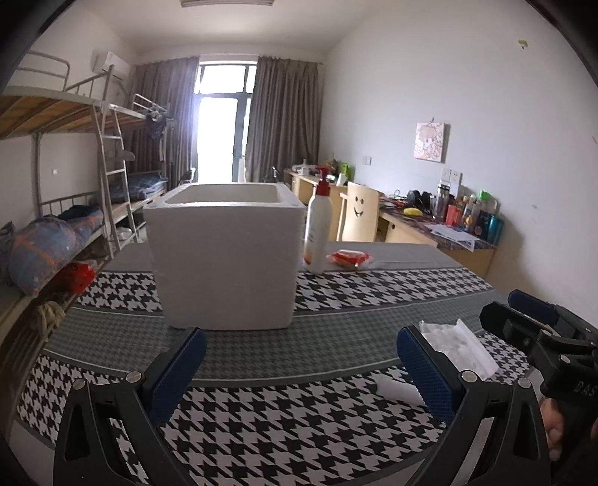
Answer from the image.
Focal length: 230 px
Q: If you stretched a string from the surface at 108,197 straight to the surface at 363,104, how long would it be? Report lengths in cm. Leave out the unit.
A: 267.9
Q: distance camera the surface at 298,105
Report lengths in cm. Leave out the unit.
A: 320.6
Q: The surface at 235,417 and the surface at 132,313: which one is nearer to the camera?
A: surface at 235,417
Q: Say the depth of the surface at 139,280. Report lengths in cm. Leave out the unit.
A: 34.9
